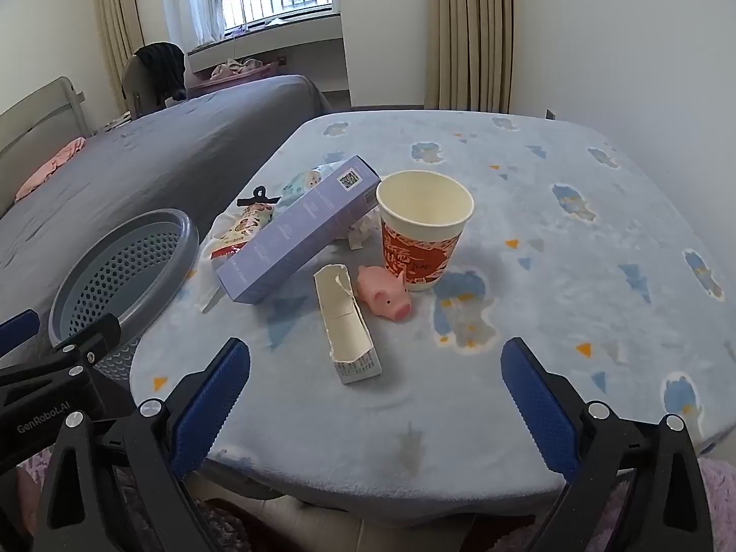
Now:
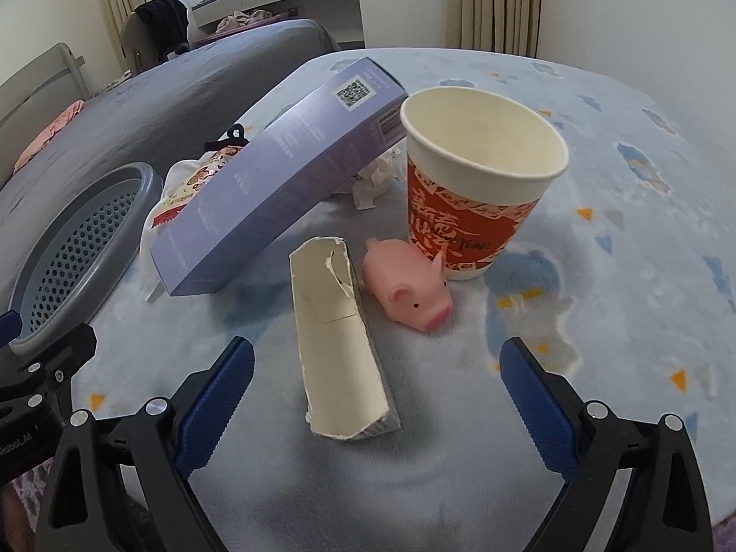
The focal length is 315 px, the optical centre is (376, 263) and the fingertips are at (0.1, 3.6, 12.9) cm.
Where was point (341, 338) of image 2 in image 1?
[344, 326]
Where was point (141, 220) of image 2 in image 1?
[187, 254]
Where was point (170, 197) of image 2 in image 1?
[221, 238]
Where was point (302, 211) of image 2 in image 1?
[316, 251]
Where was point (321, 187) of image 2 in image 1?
[330, 236]
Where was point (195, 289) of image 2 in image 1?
[248, 299]
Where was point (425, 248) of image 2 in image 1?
[393, 270]
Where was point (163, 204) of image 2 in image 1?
[217, 243]
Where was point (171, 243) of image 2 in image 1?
[234, 267]
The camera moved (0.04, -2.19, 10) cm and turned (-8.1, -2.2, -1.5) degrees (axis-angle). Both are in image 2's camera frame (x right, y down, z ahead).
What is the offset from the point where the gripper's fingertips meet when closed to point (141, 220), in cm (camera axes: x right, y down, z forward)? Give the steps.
In image 1: (187, 254)
Lens distortion: too large to triangulate
Depth by eye ≈ 21.1 cm
Right of the camera ≈ -20.0 cm
Down from the camera ≈ -3.7 cm
From the fingertips = (right, down, depth) - fingertips = (-20.0, -3.7, 21.1) - (0.1, 3.6, 12.9) = (-20.1, -7.3, 8.2) cm
Between the fingers? no
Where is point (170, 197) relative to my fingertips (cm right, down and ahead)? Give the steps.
In image 1: (221, 238)
Lens distortion: too large to triangulate
Depth by eye ≈ 16.9 cm
Right of the camera ≈ -13.4 cm
Down from the camera ≈ -4.3 cm
From the fingertips = (right, down, depth) - fingertips = (-13.4, -4.3, 16.9) - (0.1, 3.6, 12.9) = (-13.5, -7.9, 4.0) cm
Between the fingers? no
